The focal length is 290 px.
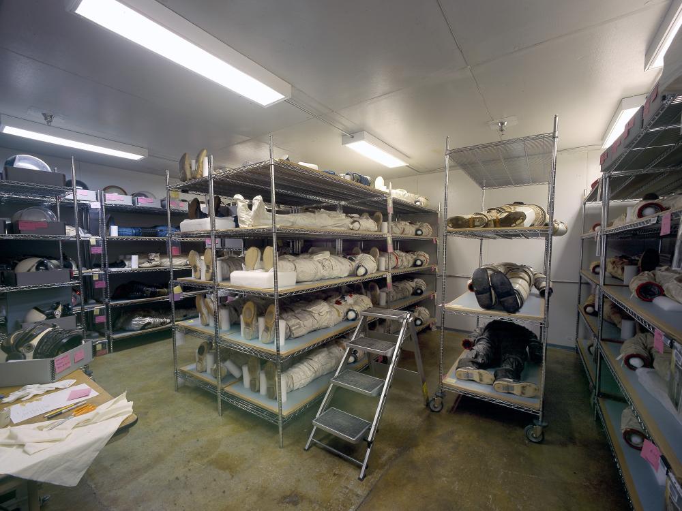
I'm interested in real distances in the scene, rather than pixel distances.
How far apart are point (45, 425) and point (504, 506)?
2402 mm

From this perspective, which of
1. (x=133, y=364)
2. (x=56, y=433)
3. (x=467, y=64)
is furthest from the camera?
(x=133, y=364)

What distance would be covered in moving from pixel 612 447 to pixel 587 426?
2.18 ft

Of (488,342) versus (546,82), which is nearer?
(546,82)

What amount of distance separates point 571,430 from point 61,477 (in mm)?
3308

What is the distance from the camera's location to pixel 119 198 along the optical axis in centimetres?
437

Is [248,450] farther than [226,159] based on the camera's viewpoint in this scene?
No

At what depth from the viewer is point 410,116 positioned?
2.94 m

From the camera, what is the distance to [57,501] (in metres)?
1.77

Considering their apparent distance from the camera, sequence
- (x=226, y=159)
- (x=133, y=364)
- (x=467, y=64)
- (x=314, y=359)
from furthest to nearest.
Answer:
(x=226, y=159) → (x=133, y=364) → (x=314, y=359) → (x=467, y=64)

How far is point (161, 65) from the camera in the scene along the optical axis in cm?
212

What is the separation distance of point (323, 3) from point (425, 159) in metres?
3.19

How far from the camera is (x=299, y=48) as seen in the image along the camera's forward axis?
193 cm

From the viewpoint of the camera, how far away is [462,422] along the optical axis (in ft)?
8.35

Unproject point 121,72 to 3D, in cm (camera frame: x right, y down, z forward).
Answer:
(-167, -140, 220)

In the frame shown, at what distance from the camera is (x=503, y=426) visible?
98.0 inches

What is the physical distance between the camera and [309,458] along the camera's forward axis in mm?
2113

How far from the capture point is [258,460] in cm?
210

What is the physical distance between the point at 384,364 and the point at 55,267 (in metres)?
4.13

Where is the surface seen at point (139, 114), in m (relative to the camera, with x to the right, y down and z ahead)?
(-2.04, -1.43, 2.92)

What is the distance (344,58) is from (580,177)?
388cm

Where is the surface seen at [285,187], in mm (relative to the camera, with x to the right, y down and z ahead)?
(-609, -751, 3160)

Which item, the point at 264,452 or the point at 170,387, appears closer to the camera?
the point at 264,452
